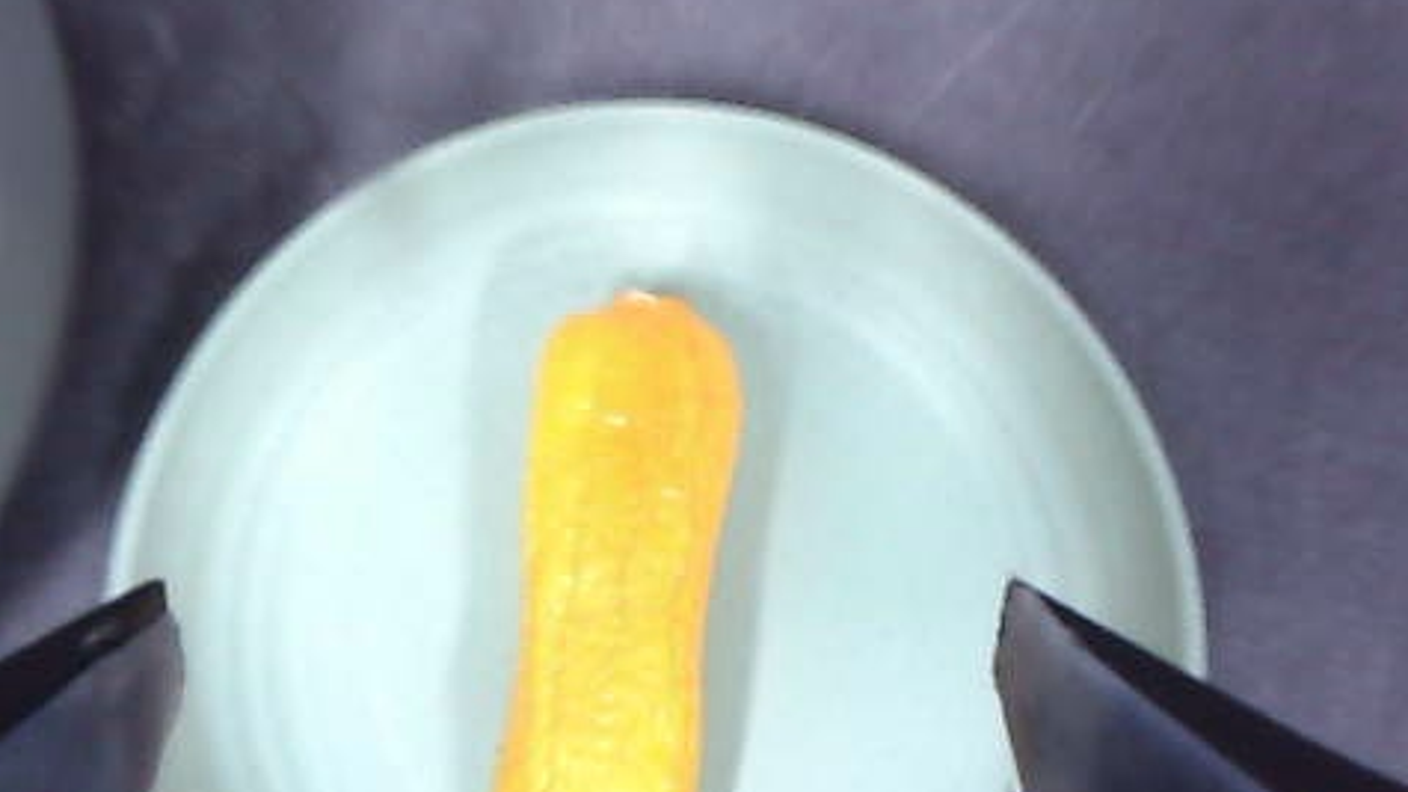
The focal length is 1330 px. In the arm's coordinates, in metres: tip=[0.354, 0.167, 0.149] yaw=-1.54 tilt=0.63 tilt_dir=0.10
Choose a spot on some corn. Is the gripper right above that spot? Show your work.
Corn: pixel (618, 630)
Going straight down, the gripper lands at: (612, 654)
Offset right in the image ~ 0.001 m
Offset up in the image ~ 0.004 m
Image right, in the arm's axes = (cos(yaw), sin(yaw)) = (cos(-1.54), sin(-1.54)) = (0.031, -1.000)
Image up, in the arm's axes = (-sin(yaw), cos(yaw)) = (1.000, 0.031)
Move = offset right * image right + offset up * image up = 0.001 * (0.031, -1.000) + 0.004 * (1.000, 0.031) = (0.004, -0.001) m
Goal = tip + move = (0.354, 0.167) + (0.004, -0.001) = (0.358, 0.166) m
Distance to move = sqrt(0.004**2 + (-0.001)**2) = 0.004 m
Lined up (within 0.02 m)? 0.004 < 0.02, so yes
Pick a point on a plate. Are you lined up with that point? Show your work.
Plate: pixel (950, 425)
Going straight down, the gripper lands at: (612, 654)
Offset right in the image ~ 0.066 m
Offset up in the image ~ 0.046 m
Image right, in the arm's axes = (cos(yaw), sin(yaw)) = (cos(-1.54), sin(-1.54)) = (0.031, -1.000)
Image up, in the arm's axes = (-sin(yaw), cos(yaw)) = (1.000, 0.031)
Move = offset right * image right + offset up * image up = 0.066 * (0.031, -1.000) + 0.046 * (1.000, 0.031) = (0.048, -0.065) m
Goal = tip + move = (0.354, 0.167) + (0.048, -0.065) = (0.402, 0.102) m
Distance to move = sqrt(0.048**2 + (-0.065)**2) = 0.081 m
Lined up (within 0.02 m)? 0.081 >= 0.02, so no
